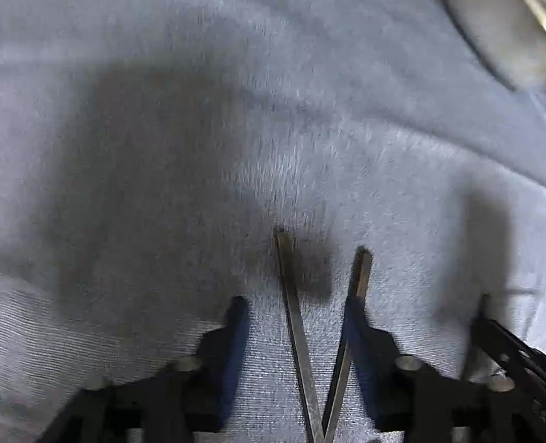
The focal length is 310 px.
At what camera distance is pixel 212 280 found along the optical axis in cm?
13.1

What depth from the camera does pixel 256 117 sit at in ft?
0.482

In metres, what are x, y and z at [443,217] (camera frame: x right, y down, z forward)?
(0.111, -0.003, 0.181)

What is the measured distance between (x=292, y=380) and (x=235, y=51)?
0.170 m

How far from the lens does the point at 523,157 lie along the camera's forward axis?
238 millimetres

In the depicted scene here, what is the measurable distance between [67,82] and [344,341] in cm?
19.1

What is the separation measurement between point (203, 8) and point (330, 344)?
19.6 cm

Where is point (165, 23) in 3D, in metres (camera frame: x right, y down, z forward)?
(-0.060, -0.107, 0.137)

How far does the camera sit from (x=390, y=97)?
179 millimetres

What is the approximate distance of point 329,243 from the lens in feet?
0.495

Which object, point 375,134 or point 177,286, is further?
point 375,134

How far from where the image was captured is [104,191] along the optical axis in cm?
12.0

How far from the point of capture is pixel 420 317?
6.50 inches

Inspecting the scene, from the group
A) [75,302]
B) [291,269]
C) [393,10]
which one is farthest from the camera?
[393,10]

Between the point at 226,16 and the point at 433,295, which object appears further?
the point at 433,295

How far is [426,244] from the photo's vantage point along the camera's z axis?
173 millimetres

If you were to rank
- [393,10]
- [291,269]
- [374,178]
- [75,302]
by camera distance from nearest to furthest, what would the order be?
[75,302] < [291,269] < [374,178] < [393,10]

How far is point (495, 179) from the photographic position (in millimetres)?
211

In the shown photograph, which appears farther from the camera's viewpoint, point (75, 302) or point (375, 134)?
point (375, 134)

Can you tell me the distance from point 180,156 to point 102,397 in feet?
0.336

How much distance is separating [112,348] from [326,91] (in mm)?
169

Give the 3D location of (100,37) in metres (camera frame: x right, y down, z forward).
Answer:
(-0.093, -0.097, 0.124)

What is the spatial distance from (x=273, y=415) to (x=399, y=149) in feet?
0.541
